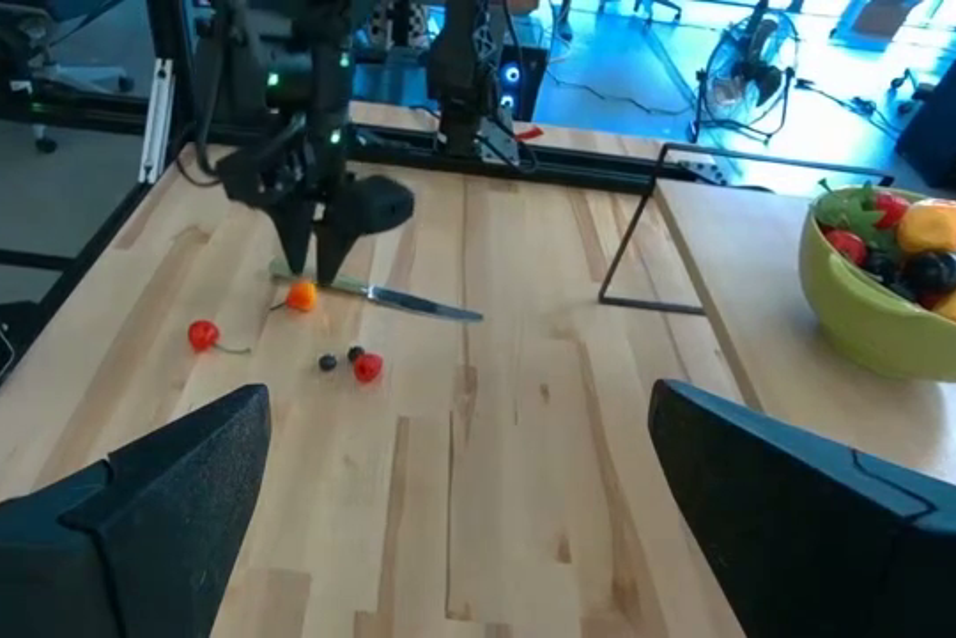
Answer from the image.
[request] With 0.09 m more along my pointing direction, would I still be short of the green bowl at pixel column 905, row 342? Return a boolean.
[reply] true
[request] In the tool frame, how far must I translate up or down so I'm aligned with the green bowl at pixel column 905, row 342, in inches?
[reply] You'd move 2.4 in down.
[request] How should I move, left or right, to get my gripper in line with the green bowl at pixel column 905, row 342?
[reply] Pretty sure it's right.
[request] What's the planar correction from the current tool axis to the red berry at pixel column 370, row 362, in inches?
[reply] It's 2.1 in left and 6.0 in down in the gripper's frame.
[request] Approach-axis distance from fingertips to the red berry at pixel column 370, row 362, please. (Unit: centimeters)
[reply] Around 35.2 cm forward.
